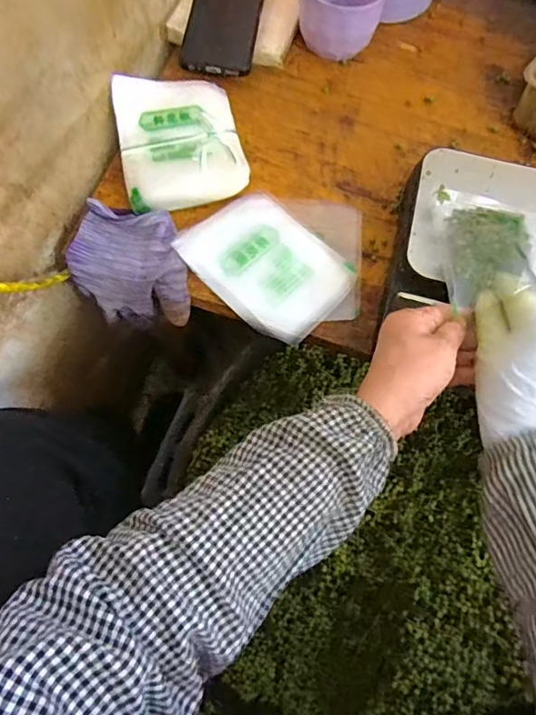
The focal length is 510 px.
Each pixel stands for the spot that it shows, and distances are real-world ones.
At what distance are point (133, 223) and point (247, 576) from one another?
33.3cm

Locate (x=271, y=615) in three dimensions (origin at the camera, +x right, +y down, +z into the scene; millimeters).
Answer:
(4, 274, 539)

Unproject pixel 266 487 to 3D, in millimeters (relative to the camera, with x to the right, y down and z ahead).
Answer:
(-1, 76, 297)

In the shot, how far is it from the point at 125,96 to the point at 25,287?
0.234 m

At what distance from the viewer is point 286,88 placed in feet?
1.862

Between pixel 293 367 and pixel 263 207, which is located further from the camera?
pixel 293 367

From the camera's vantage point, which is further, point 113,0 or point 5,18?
point 113,0

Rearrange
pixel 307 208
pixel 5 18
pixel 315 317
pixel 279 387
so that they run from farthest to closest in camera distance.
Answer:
pixel 279 387 → pixel 307 208 → pixel 315 317 → pixel 5 18

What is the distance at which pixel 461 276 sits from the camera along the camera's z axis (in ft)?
1.270

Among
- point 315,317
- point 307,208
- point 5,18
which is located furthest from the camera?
point 307,208

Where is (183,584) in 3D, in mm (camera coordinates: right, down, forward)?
(-45, 120, 267)

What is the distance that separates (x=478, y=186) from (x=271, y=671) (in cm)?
53.1

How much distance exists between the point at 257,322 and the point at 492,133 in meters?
0.349

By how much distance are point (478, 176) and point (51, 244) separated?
1.316 feet

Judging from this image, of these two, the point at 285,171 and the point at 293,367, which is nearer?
the point at 285,171

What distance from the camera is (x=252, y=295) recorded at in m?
0.460

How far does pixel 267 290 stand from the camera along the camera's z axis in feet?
1.520

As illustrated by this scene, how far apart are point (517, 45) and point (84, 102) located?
0.510m

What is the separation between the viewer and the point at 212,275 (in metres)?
0.459

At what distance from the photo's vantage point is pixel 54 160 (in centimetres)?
45.3

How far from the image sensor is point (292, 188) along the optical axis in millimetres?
519

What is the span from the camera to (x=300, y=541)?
0.300 m

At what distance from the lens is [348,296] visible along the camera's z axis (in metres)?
0.456
